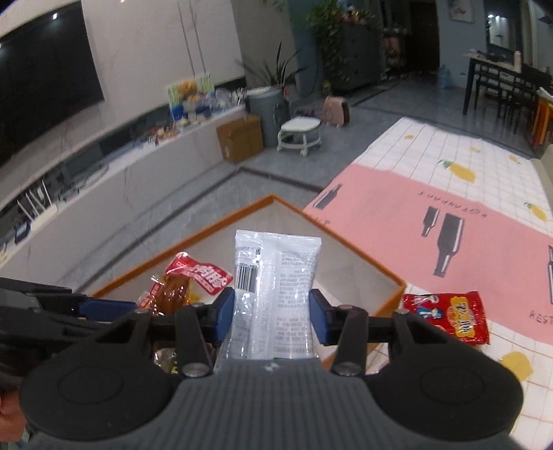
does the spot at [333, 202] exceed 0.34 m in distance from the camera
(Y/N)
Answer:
Y.
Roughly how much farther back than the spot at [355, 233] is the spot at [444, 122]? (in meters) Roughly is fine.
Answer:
About 1.5 m.
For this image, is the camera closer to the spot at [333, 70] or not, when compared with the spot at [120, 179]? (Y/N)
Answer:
N.
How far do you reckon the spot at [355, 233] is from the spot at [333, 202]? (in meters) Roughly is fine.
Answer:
The distance is about 0.1 m.
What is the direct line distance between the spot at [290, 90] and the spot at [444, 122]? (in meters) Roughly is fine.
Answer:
Roughly 1.6 m in a straight line.
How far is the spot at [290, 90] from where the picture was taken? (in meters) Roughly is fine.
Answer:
The camera is 2.4 m from the spot at [290, 90].
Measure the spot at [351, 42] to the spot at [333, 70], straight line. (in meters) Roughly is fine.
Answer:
They're about 0.5 m apart.
